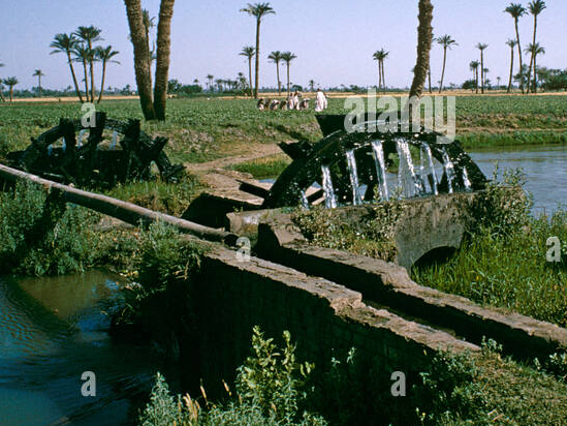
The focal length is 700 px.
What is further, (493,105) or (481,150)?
(493,105)

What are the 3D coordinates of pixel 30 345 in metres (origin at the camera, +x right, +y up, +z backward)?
(-2.95, -1.56, -9.19)

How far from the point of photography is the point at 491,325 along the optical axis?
17.0 feet

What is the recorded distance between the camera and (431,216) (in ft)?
29.9

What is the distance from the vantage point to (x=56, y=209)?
42.3 ft

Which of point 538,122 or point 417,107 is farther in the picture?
point 538,122

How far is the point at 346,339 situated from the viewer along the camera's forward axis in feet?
17.6

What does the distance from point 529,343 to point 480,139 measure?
30.3 m

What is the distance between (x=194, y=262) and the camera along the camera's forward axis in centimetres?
821

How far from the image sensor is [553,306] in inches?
259

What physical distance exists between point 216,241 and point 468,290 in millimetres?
2950

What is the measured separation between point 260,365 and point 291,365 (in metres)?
0.25

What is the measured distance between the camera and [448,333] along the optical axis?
5274 millimetres

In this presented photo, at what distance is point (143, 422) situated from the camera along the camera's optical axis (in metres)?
4.93

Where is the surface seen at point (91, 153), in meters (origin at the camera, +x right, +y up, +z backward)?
(-4.48, 1.48, -17.80)

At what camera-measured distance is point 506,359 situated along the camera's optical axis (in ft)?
15.0

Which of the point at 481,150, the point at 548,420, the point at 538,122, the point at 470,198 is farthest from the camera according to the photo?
the point at 538,122

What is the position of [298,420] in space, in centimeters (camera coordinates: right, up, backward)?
(14, -149, -527)

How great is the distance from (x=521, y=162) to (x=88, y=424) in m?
21.7

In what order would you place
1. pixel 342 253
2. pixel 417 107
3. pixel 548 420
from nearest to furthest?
pixel 548 420 → pixel 342 253 → pixel 417 107

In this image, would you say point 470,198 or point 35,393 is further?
point 470,198

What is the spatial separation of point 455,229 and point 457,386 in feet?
17.5

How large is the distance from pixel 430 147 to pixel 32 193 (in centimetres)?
709
